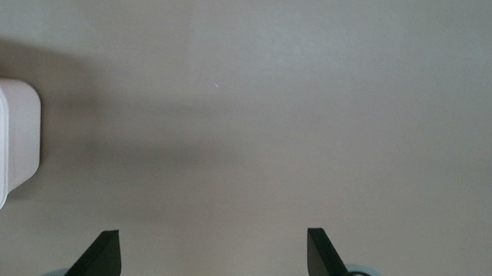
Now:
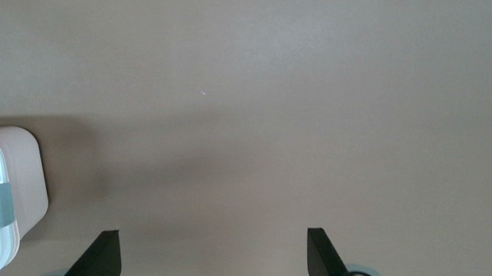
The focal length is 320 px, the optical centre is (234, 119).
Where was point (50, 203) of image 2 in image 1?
[42, 163]
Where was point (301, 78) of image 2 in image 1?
[315, 90]
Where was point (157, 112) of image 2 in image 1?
[167, 95]
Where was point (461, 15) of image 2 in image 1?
[479, 60]
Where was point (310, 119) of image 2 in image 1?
[315, 131]
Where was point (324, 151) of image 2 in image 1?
[322, 165]
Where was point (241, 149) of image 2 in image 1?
[242, 148]
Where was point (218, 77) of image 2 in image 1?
[234, 72]
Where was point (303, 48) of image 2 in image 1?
[322, 61]
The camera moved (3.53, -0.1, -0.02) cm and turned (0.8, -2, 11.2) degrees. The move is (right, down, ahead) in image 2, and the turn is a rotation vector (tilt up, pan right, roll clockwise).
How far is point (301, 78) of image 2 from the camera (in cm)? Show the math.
In image 1: (315, 90)
Lens distortion: small
Without the rotation = (315, 90) rotated by (-0.8, 2, -11.2) degrees = (320, 78)
Parallax in x = 320 - 301 = 19 px
Pixels from centre = 320 - 234 = 86 px
Depth = (focal length * move right - pixels from centre * move ahead) / parallax = (320 * 3.53 - 86 * (-0.02)) / 19 = (1129.6 - (-1.72)) / 19 = 1131.32 / 19 = 59.5 cm
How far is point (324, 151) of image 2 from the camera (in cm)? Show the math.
In image 1: (322, 165)
Lens distortion: small
Without the rotation = (322, 165) rotated by (-0.8, 2, -11.2) degrees = (342, 151)
Parallax in x = 342 - 324 = 18 px
Pixels from centre = 342 - 234 = 108 px
Depth = (focal length * move right - pixels from centre * move ahead) / parallax = (320 * 3.53 - 108 * (-0.02)) / 18 = (1129.6 - (-2.16)) / 18 = 1131.76 / 18 = 62.9 cm
